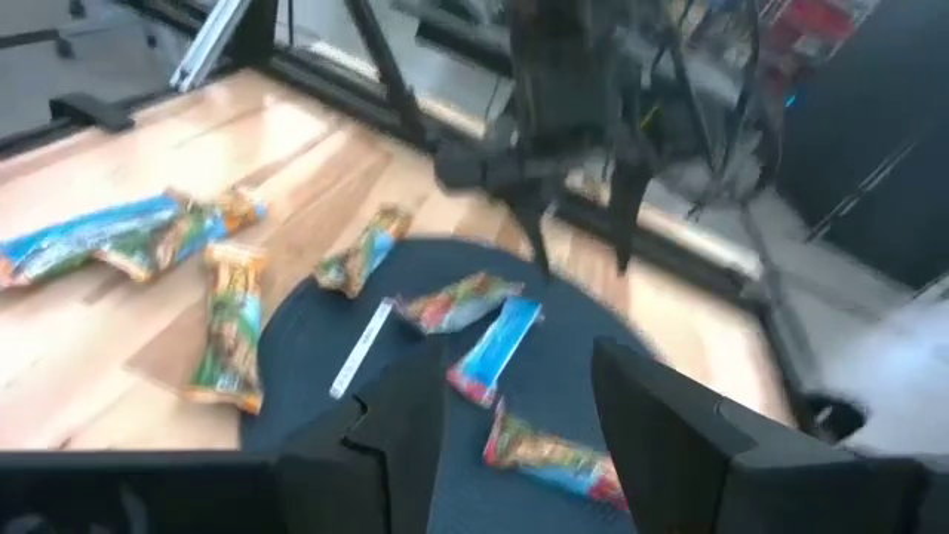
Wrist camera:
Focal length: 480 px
How far should you strafe to line up with the Chewy bar at pixel (476, 371)? Measure in metres.
Answer:
left: 0.011 metres
How far is it, along the gripper's heading, from the fingertips to the Chewy bar at pixel (476, 371)? Measure in metres.
Answer:
approximately 0.215 metres
Is the Chewy bar at pixel (476, 371) higher or lower than the gripper's aim point in the wrist camera, and by what distance? Measure in metres.
Answer:
down: 0.141 metres
